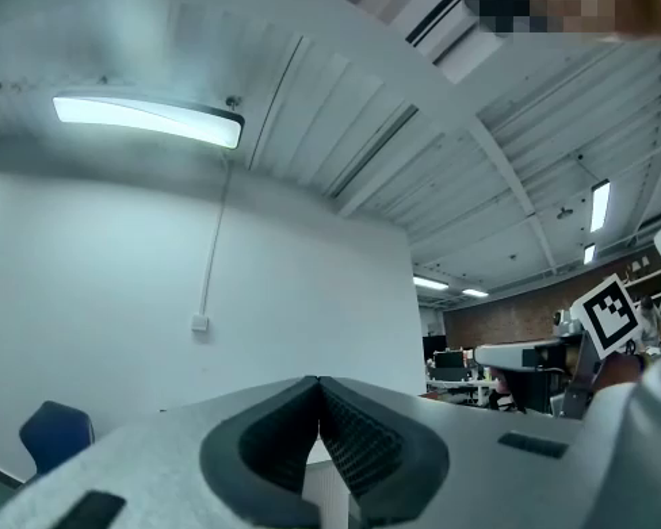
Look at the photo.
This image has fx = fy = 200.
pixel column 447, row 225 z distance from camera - 243.6 cm
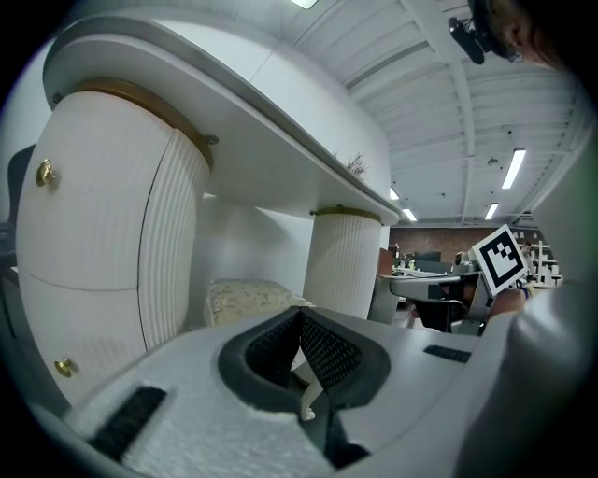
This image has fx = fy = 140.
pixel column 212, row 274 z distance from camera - 57.4 cm
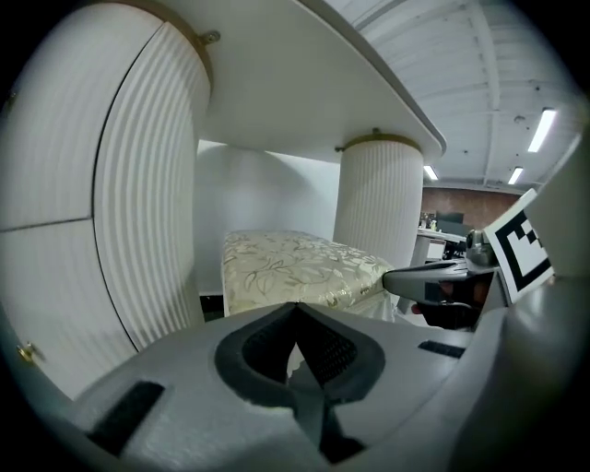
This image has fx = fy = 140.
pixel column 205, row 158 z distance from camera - 43.7 cm
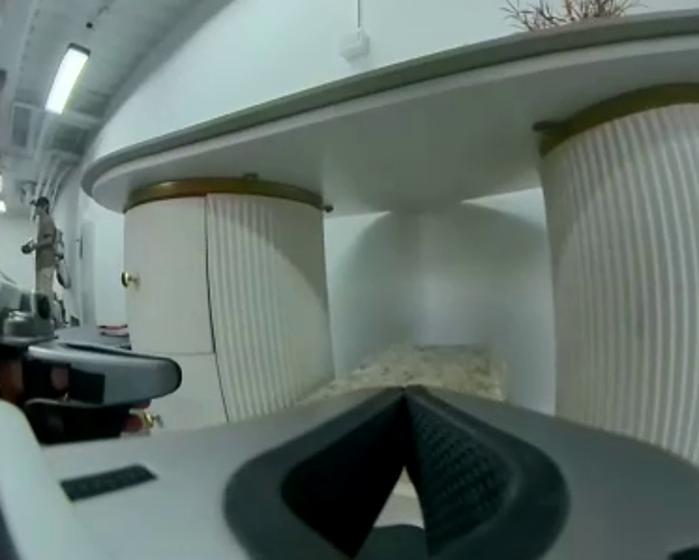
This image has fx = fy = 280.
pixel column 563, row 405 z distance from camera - 29.2 cm
